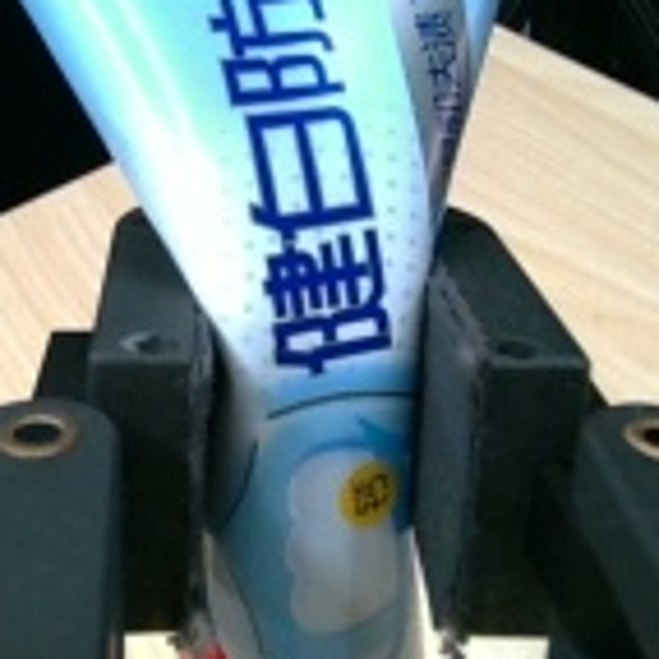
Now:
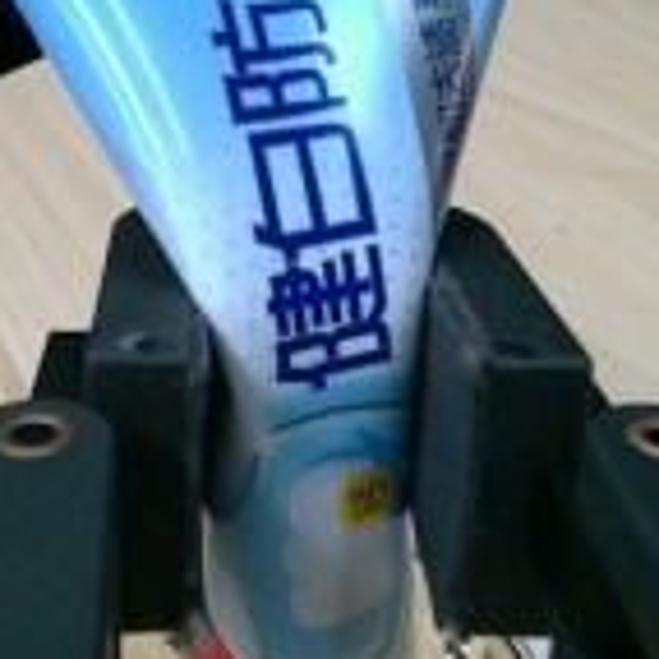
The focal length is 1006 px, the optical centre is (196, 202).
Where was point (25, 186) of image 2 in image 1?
[41, 323]
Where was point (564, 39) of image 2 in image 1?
[555, 177]
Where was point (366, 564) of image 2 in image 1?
moved
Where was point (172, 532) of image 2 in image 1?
on the gripper
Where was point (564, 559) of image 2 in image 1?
on the gripper
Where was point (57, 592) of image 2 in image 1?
on the gripper
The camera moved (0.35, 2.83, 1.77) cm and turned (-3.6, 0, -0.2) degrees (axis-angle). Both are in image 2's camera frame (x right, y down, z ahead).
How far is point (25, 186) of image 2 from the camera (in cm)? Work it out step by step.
Match in image 1: (41, 323)
Lens distortion: small
Corrected for the turn = (41, 323) rotated by (3.6, 0, 0.2) degrees = (42, 259)
Parallax in y = 259 - 186 = 73 px
Pixels from centre = 259 - 202 = 57 px
Depth = (focal length × move down - pixels from centre × move ahead) / parallax = (1006 × 2.83 - 57 × 1.77) / 73 = (2846.98 - 100.89) / 73 = 2746.09 / 73 = 37.6 cm
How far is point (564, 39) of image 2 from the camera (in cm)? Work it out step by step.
Match in image 1: (555, 177)
Lens distortion: small
Corrected for the turn = (555, 177) rotated by (3.6, 0, 0.2) degrees = (556, 115)
Parallax in y = 115 - 39 = 76 px
Pixels from centre = 115 - 202 = -87 px
Depth = (focal length × move down - pixels from centre × move ahead) / parallax = (1006 × 2.83 - (-87) × 1.77) / 76 = (2846.98 - (-153.99)) / 76 = 3000.97 / 76 = 39.5 cm
